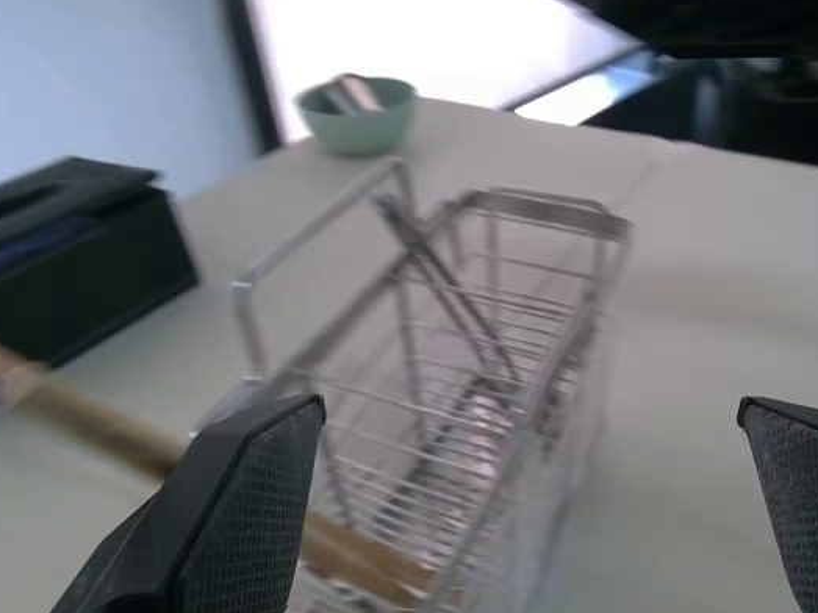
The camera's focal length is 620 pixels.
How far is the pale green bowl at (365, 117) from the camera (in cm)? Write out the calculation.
Physical size ≈ 11.9 cm
Edges: (304, 117), (412, 117)
Size in the image = 412 − 304 = 108 px
Distance = focal length × physical size / size in the image = 620 × 11.9 / 108 = 68.3 cm
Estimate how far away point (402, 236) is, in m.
0.25
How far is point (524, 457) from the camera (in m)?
0.18
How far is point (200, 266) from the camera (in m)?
0.54
